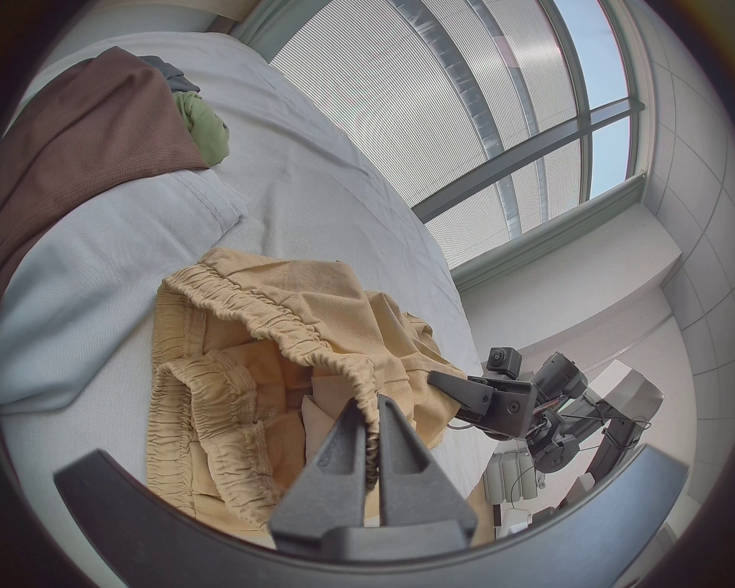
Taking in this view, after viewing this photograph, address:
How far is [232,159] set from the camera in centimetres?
21.6

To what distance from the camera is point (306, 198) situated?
319mm

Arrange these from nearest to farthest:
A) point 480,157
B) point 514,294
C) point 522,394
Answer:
point 522,394, point 480,157, point 514,294

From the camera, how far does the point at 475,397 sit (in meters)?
0.150

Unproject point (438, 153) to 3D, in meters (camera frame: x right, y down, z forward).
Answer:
(0.462, -0.916, 1.091)

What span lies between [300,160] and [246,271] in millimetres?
354

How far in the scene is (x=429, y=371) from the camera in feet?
0.519

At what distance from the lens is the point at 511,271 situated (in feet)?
5.818

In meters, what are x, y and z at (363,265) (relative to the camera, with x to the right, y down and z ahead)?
(-0.008, -0.056, 0.386)

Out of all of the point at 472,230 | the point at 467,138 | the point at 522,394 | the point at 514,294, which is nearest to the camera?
the point at 522,394

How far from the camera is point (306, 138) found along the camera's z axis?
1.373 ft

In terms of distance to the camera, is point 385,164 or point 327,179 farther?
point 385,164

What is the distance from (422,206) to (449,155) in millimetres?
419

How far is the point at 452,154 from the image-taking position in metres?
1.097

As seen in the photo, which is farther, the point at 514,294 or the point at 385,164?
the point at 514,294

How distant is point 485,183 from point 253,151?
1461 mm

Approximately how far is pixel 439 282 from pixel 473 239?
3.370 feet

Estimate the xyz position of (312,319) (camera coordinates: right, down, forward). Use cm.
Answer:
(-3.3, 1.5, 11.5)

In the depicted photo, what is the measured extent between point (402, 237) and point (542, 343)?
196.3cm

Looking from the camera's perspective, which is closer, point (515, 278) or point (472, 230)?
point (472, 230)

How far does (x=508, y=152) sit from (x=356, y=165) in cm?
121.8

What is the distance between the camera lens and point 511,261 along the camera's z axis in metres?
1.680

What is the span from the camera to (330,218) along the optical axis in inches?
14.04
